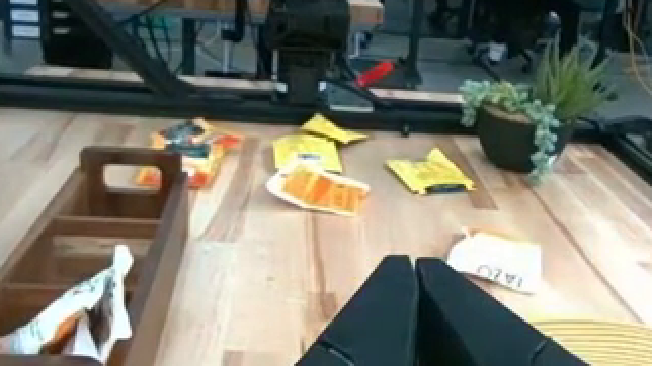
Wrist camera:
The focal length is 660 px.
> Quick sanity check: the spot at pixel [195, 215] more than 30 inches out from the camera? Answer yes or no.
no
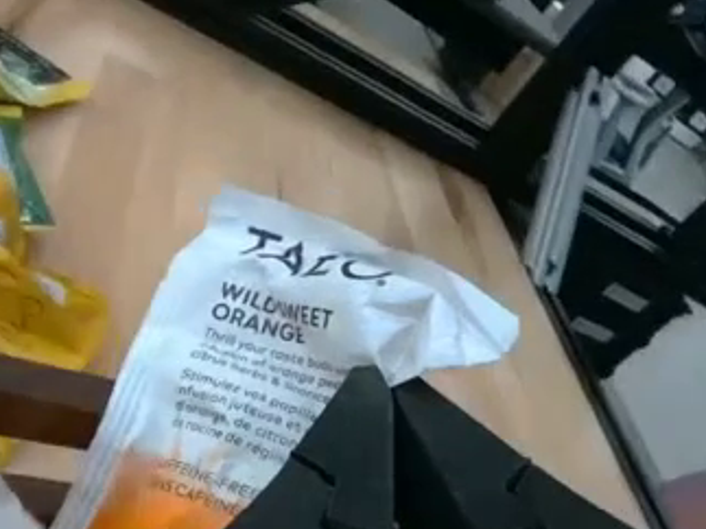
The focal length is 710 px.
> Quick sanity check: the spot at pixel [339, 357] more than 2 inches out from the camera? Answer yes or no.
yes
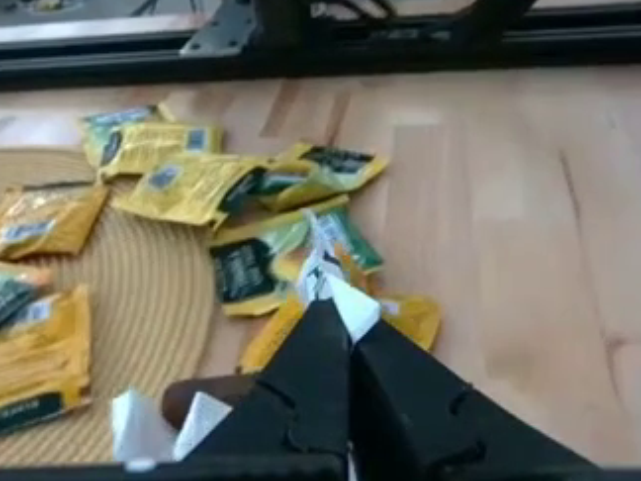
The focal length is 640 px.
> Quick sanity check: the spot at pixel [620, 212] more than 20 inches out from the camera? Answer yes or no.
no
